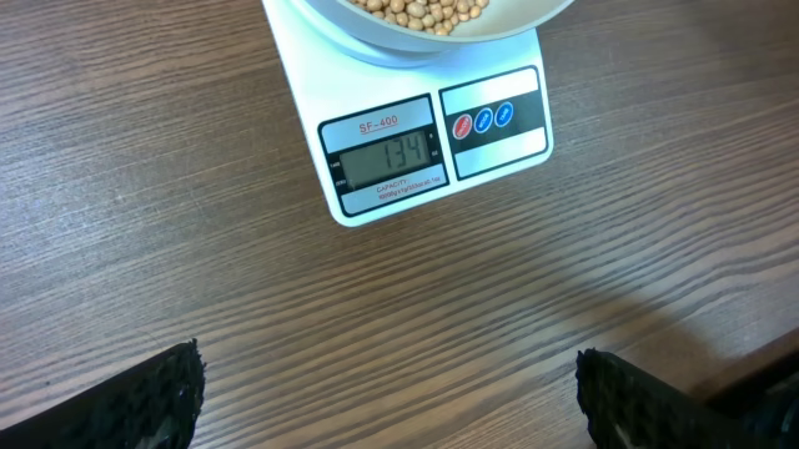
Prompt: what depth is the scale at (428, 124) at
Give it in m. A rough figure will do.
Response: 0.24 metres

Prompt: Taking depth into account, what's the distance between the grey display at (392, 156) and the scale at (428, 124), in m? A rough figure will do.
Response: 0.03 metres

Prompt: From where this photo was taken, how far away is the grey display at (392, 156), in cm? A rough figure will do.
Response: 23 centimetres

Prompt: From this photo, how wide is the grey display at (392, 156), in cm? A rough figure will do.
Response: 2 centimetres

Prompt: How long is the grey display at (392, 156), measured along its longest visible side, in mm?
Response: 50 millimetres

